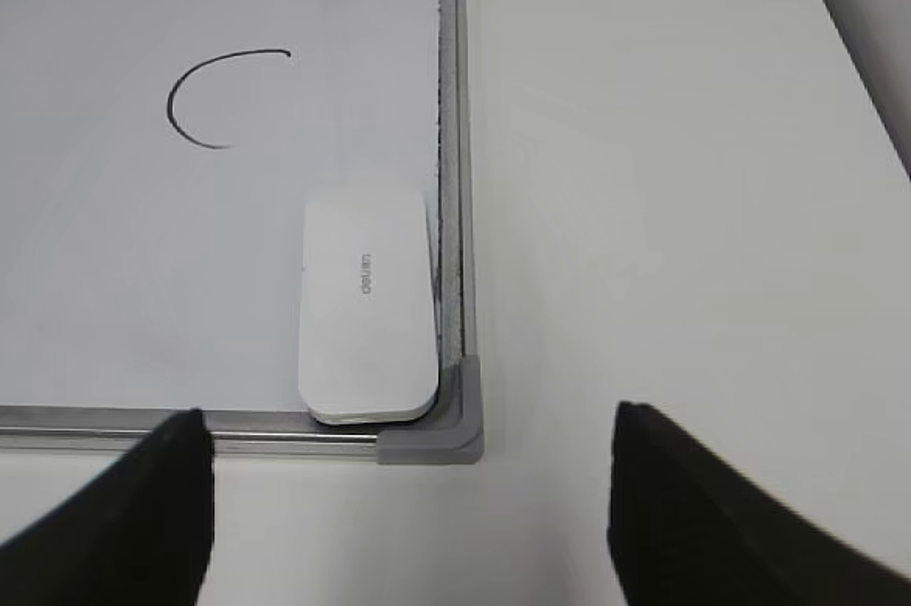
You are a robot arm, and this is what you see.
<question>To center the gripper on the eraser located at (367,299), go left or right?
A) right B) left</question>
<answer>B) left</answer>
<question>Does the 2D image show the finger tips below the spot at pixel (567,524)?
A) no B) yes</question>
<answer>A) no</answer>
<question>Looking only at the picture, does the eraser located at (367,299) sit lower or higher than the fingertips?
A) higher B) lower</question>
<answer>A) higher</answer>
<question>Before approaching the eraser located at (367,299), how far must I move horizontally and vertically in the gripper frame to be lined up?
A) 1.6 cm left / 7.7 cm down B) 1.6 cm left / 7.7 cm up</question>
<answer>A) 1.6 cm left / 7.7 cm down</answer>
